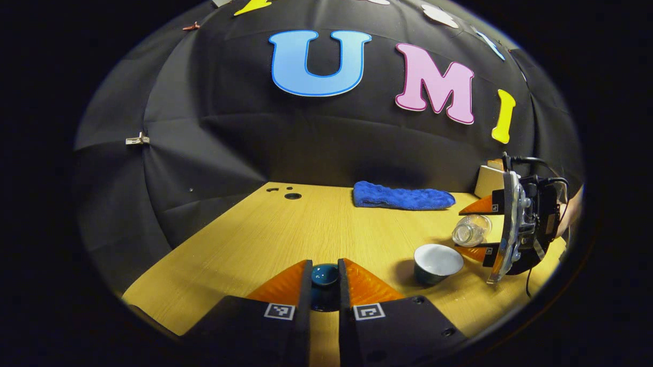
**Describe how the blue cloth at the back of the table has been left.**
It is folded into a long, narrow strip.

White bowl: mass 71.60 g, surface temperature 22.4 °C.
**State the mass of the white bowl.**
71.60 g

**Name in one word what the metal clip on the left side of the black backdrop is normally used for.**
Clamping

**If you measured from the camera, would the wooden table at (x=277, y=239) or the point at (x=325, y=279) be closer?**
the point at (x=325, y=279)

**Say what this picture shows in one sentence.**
Two grippers work over a pale wooden table holding small containers and a blue cloth, with colourful letters on a black backdrop behind.

